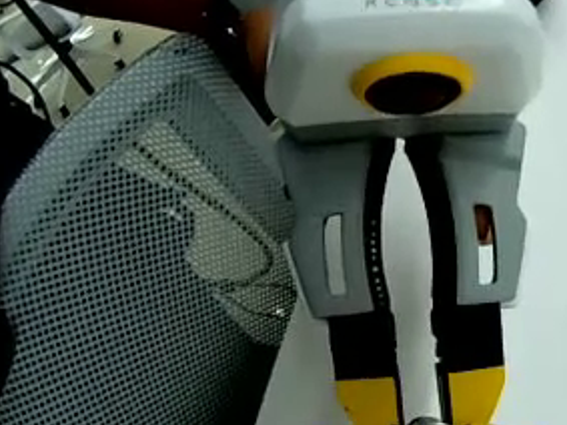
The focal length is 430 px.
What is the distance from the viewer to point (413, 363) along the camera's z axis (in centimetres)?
23.1

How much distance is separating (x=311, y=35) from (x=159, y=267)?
0.187 m

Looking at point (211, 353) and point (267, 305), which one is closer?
point (211, 353)

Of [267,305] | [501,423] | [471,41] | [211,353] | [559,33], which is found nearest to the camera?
[471,41]

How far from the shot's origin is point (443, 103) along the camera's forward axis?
9.4 centimetres

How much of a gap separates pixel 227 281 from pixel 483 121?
0.199m

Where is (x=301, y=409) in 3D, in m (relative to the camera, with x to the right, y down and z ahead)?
(0.004, 0.116, 0.234)

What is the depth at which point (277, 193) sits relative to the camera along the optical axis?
11.01 inches

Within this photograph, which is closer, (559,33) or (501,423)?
(501,423)

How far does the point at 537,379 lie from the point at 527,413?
2.3 cm

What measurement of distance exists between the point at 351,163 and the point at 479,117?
43 millimetres

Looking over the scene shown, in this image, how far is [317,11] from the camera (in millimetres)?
79

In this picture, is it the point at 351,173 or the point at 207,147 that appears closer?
the point at 351,173

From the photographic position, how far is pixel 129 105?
0.678 ft

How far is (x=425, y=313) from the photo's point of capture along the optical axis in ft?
0.806

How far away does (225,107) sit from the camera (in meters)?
0.239

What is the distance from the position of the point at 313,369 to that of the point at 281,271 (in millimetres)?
78

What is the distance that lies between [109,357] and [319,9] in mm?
207

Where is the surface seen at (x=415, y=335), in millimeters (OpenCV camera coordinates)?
(77, 75, 240)

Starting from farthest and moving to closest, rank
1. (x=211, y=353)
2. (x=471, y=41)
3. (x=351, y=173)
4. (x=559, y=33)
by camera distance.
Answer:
(x=559, y=33)
(x=211, y=353)
(x=351, y=173)
(x=471, y=41)

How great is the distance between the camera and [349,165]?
0.136m

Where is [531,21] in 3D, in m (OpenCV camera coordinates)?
(0.051, -0.043, 0.074)

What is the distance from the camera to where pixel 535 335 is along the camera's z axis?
8.61 inches
